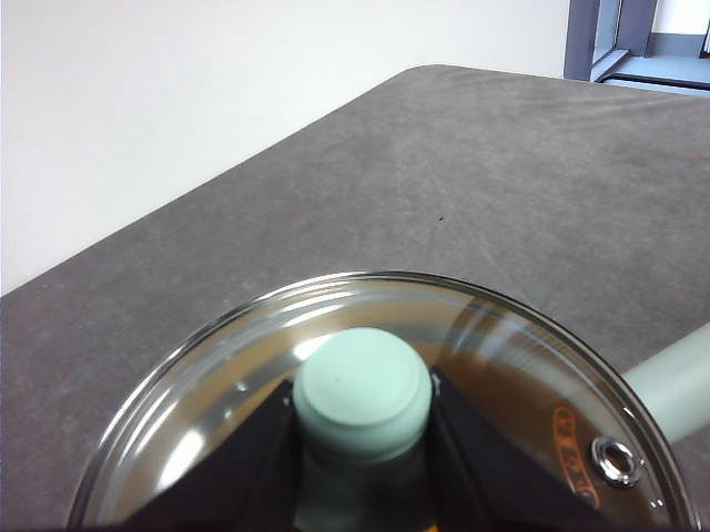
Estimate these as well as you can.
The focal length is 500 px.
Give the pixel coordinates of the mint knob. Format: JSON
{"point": [363, 390]}
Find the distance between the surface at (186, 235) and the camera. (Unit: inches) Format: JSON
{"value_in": 20.6}
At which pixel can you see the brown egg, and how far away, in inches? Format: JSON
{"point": null, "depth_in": null}
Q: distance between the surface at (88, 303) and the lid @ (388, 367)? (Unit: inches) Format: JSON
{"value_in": 16.9}
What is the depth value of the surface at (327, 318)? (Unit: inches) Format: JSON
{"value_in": 6.9}
